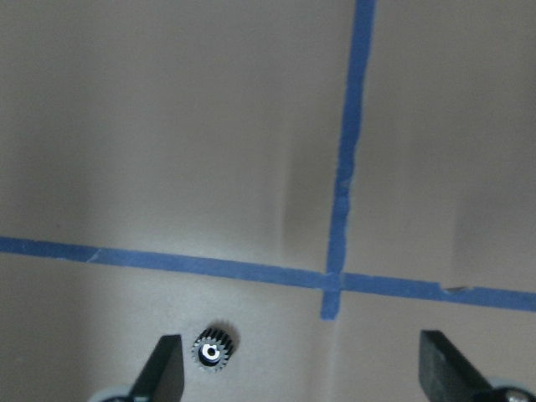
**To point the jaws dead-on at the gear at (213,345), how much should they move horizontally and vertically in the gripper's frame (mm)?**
To center the gear at (213,345) on the tool axis, the gripper moves 44 mm to the left and 31 mm down.

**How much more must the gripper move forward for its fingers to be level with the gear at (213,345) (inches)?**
Estimated 2.3 in.

